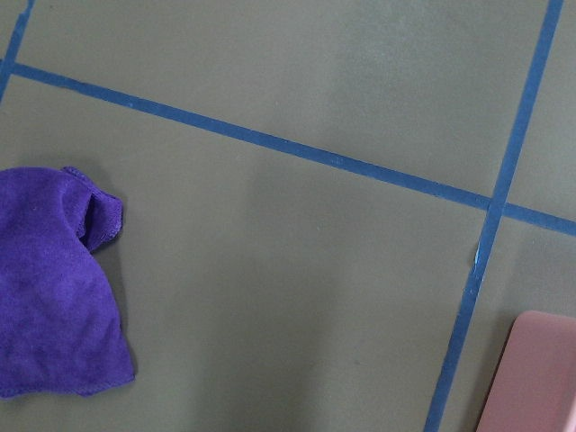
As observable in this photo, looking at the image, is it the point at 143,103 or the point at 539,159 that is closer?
the point at 539,159

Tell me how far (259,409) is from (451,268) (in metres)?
0.174

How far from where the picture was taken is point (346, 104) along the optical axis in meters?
0.314

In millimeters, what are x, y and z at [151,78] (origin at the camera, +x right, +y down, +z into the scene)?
(-109, -108, 329)

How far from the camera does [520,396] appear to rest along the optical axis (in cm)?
24.8

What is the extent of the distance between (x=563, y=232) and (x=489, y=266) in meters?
0.057

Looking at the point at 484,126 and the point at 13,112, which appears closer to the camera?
the point at 484,126

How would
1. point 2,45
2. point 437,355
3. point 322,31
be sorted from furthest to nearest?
1. point 2,45
2. point 322,31
3. point 437,355

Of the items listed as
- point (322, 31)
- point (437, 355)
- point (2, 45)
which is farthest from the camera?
point (2, 45)

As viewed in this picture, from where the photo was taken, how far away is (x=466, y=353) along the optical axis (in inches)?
11.64

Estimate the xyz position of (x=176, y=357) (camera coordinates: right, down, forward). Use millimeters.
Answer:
(-85, 108, 314)

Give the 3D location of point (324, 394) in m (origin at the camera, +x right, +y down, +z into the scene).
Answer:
(0.026, 0.131, 0.303)

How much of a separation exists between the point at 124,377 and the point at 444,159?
28.3 centimetres

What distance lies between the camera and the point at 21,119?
0.337 meters

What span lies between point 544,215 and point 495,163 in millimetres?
50

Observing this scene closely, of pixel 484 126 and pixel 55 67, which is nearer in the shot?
pixel 484 126

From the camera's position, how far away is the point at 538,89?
0.302 meters

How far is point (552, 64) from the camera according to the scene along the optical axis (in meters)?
0.302

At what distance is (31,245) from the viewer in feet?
0.876

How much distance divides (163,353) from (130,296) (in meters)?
0.050

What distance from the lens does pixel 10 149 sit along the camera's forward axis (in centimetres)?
33.6

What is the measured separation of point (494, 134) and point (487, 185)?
3.8 cm

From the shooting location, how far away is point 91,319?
29.7 centimetres
